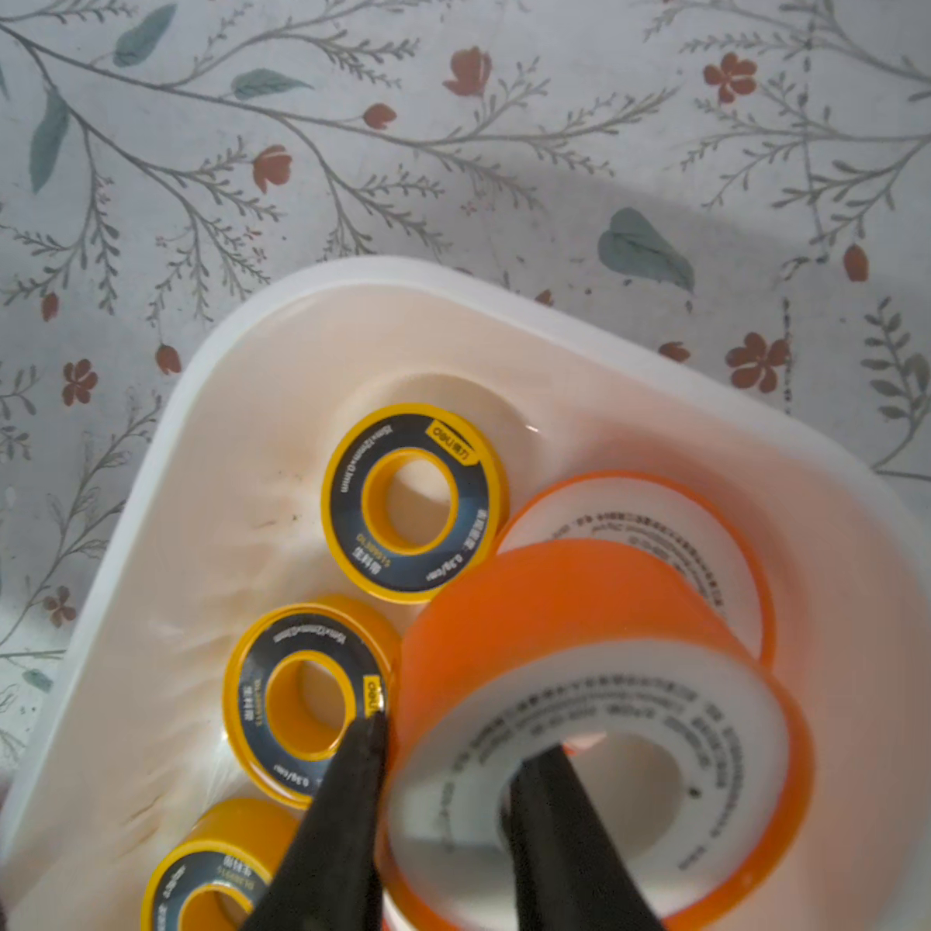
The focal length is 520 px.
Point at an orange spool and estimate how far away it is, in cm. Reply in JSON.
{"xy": [513, 676], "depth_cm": 7.1}
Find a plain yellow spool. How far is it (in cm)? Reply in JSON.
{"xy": [214, 877], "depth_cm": 16.1}
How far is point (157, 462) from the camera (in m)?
0.12
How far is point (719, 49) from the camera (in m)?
0.16
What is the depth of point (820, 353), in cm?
15.1
